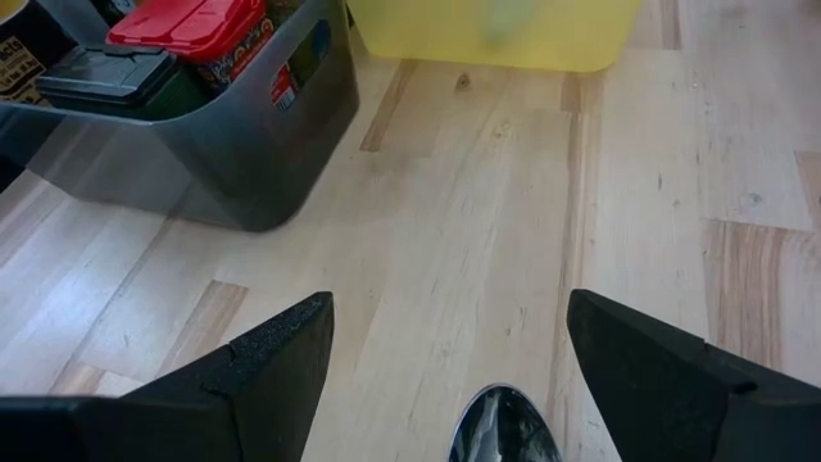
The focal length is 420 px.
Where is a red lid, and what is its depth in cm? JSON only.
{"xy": [198, 27], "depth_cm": 17.4}
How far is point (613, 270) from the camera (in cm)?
17.7
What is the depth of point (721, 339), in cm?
15.6
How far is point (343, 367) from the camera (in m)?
0.171
